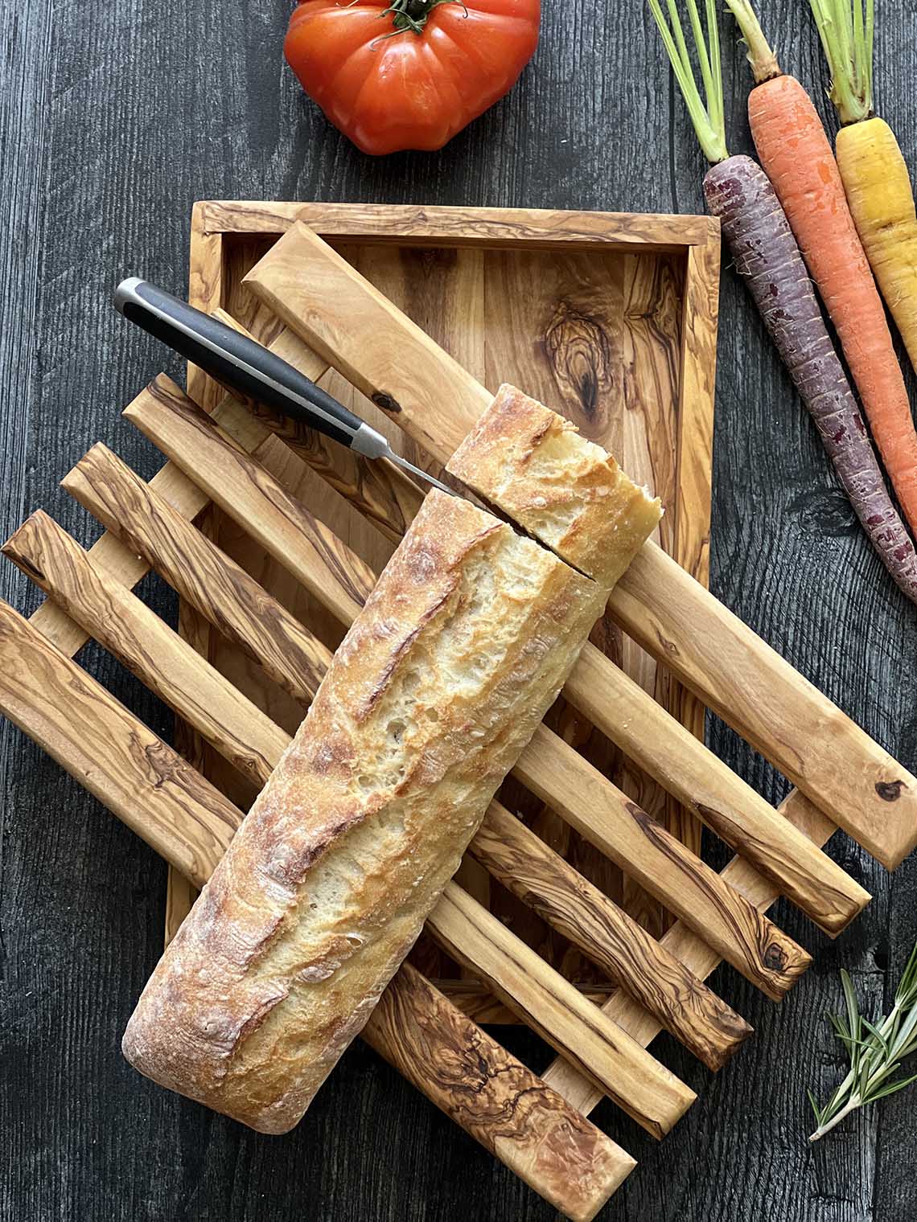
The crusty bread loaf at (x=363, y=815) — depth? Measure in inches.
The depth is 23.8 inches.
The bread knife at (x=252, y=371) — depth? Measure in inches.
The depth is 25.2 inches.
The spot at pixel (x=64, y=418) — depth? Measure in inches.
The depth is 28.2 inches.
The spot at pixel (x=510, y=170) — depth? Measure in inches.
The depth is 28.3 inches.
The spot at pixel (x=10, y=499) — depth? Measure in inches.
The depth is 28.2 inches.
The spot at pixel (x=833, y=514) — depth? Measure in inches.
The depth is 28.2 inches.
